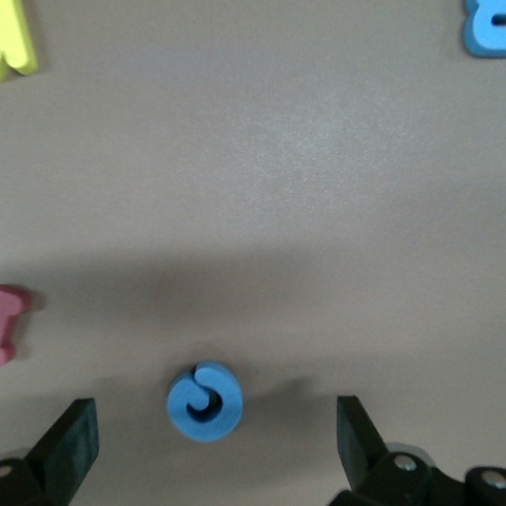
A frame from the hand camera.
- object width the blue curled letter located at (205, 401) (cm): 3.3
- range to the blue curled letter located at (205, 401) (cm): 17.3
